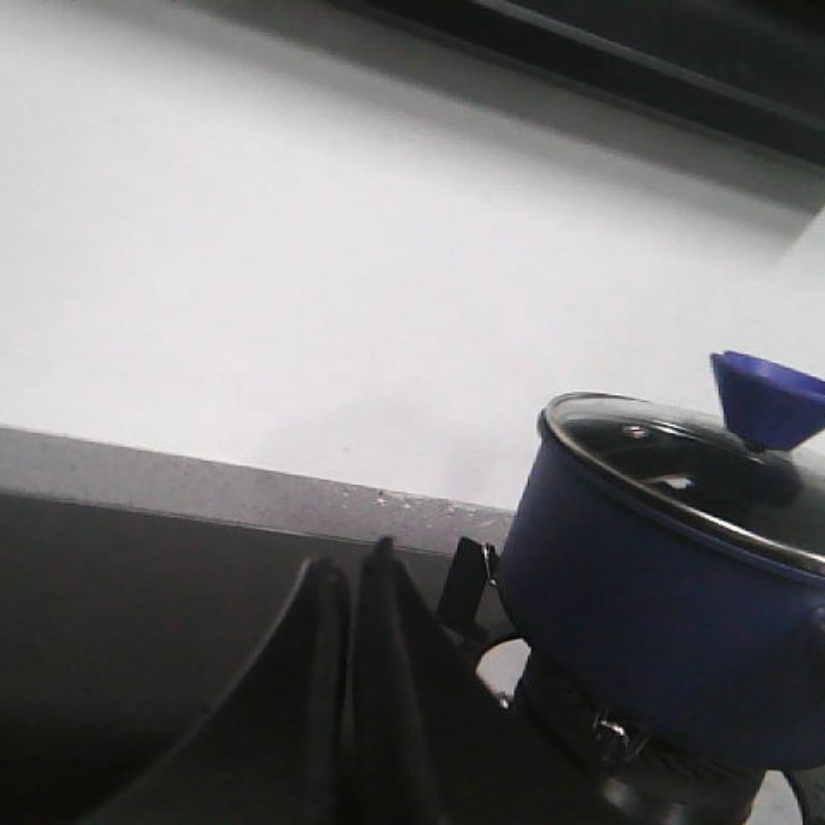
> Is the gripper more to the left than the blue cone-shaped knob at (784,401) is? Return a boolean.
true
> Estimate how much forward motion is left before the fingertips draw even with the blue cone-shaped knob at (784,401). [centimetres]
around 20.6 centimetres
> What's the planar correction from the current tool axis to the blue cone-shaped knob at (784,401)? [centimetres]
16.8 centimetres right / 5.2 centimetres down
